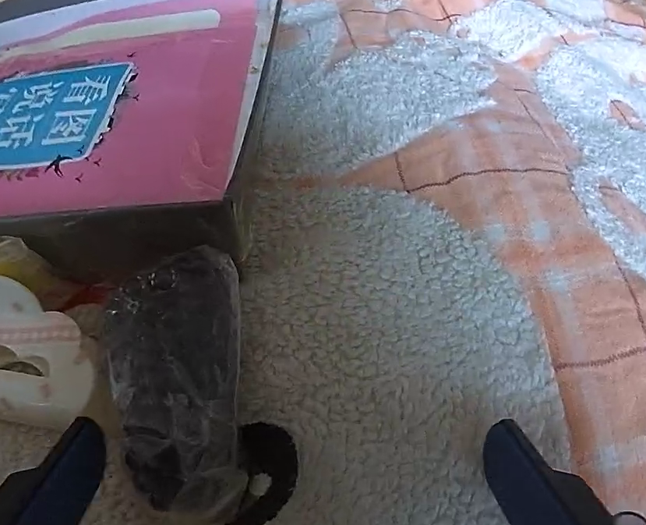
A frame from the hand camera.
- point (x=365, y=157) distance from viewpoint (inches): 7.5
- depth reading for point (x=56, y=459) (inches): 3.1
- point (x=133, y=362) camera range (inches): 4.5
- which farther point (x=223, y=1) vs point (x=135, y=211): point (x=223, y=1)
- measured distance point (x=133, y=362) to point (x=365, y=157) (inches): 4.8
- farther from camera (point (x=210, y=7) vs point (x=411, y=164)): point (x=210, y=7)
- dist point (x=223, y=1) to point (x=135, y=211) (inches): 8.6
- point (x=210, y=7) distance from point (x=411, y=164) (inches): 7.7
